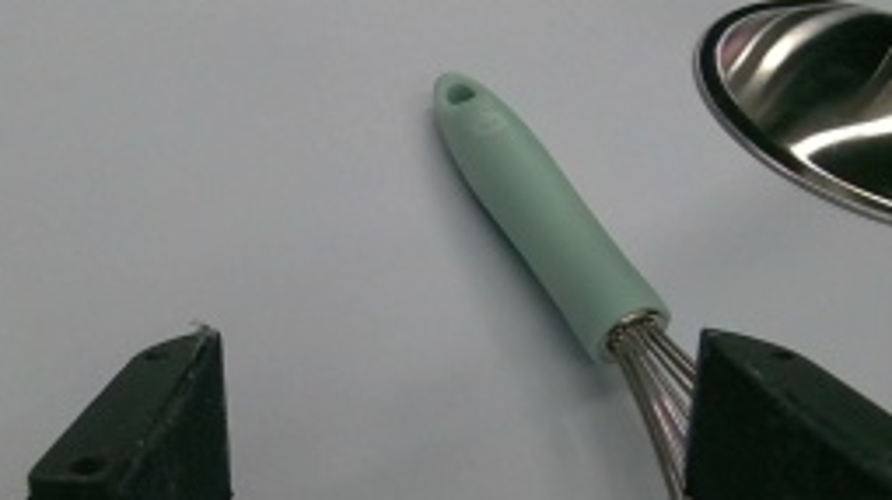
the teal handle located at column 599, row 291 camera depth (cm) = 18.5
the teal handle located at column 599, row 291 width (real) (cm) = 2.1
